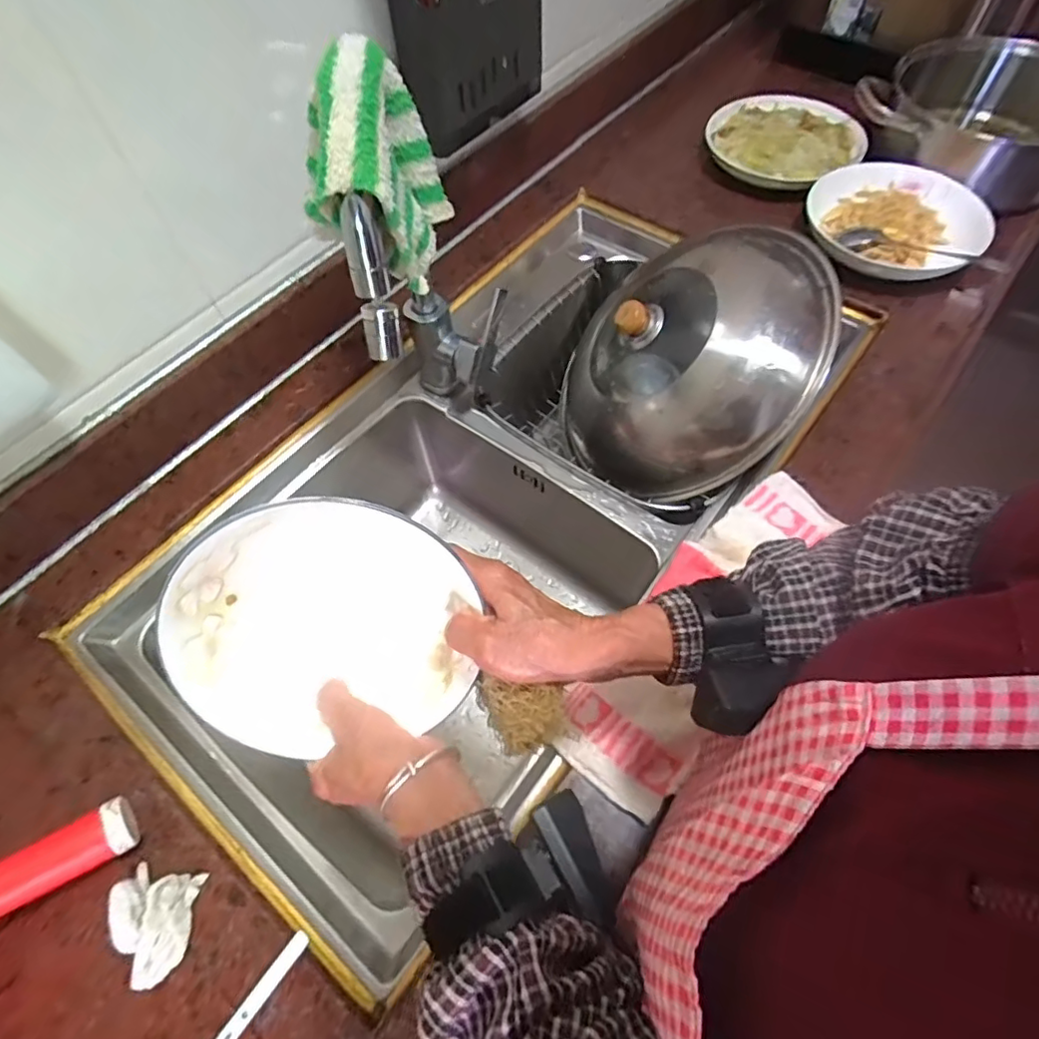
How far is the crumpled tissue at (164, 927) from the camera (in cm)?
39.4
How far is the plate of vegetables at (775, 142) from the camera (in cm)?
79.6
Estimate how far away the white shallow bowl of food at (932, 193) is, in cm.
70.7
